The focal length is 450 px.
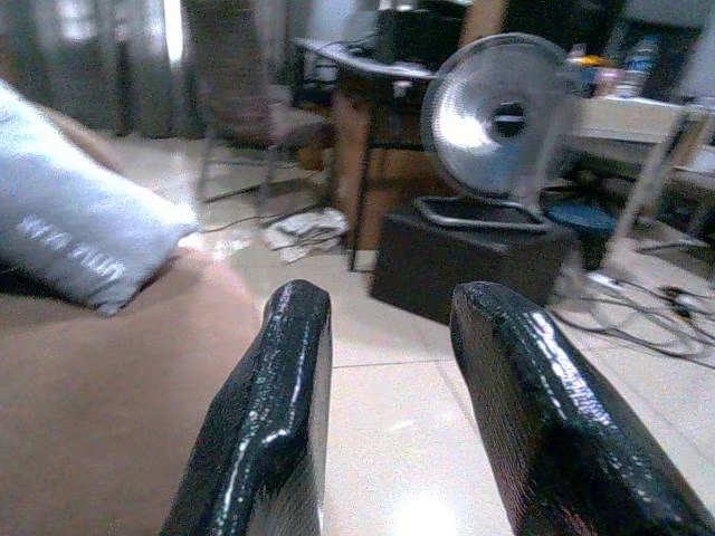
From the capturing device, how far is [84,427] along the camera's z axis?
0.503 m

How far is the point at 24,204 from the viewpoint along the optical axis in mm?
642

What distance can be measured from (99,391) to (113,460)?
9.8 centimetres

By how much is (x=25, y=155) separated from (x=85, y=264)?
187mm

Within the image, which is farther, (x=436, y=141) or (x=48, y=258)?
(x=436, y=141)

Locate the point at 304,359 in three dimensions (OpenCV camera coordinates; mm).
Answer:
(-8, 14, 67)

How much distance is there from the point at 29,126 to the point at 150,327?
37.9cm

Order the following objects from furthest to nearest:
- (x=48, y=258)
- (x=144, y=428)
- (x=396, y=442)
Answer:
(x=396, y=442)
(x=48, y=258)
(x=144, y=428)

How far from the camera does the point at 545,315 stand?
7.4 centimetres

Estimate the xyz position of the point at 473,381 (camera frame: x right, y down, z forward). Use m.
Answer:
(0.023, 0.023, 0.090)

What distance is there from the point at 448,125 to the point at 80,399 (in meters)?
1.127

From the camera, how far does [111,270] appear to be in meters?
0.666

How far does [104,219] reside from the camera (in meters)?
0.687

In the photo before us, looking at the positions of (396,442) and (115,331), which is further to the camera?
(396,442)

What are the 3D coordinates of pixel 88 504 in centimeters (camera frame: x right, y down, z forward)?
(-25.9, 23.2, 44.1)

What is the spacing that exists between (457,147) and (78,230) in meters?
1.004

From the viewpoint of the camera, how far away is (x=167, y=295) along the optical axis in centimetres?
73.2

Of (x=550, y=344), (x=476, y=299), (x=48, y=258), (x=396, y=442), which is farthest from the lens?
(x=396, y=442)

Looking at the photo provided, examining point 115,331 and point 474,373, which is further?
point 115,331

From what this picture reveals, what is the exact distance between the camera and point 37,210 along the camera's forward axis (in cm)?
64.7

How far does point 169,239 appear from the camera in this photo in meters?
0.754

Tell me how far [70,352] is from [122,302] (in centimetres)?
10.9

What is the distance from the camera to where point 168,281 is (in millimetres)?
765
